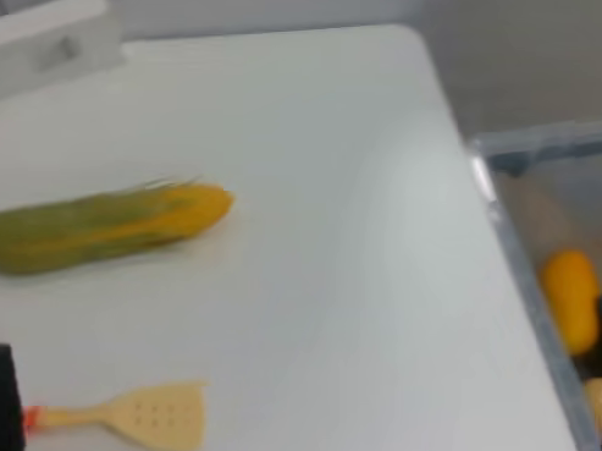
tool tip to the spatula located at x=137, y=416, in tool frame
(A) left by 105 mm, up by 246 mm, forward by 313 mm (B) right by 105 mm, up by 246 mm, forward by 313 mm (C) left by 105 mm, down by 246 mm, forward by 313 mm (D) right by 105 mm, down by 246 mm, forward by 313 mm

(C)

